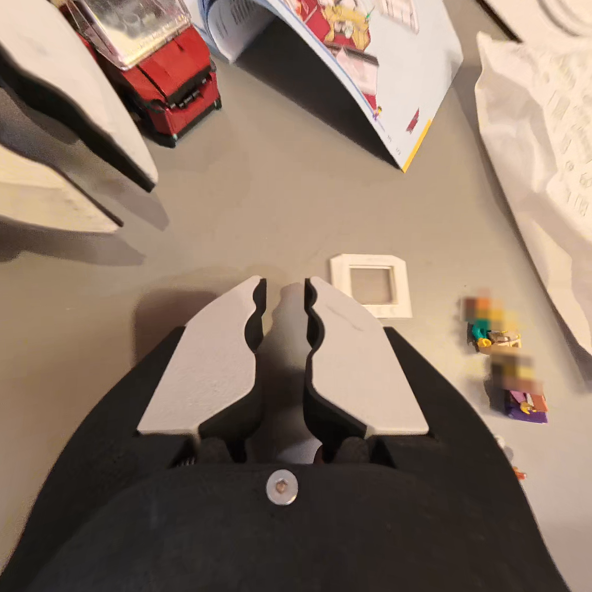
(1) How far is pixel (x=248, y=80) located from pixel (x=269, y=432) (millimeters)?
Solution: 223
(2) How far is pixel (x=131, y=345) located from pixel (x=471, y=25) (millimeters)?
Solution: 356
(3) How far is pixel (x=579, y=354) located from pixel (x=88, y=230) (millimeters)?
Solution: 282
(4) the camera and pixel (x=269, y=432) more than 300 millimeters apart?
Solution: no
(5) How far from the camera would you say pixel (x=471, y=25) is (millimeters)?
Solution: 237
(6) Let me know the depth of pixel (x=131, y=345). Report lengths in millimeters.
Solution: 140
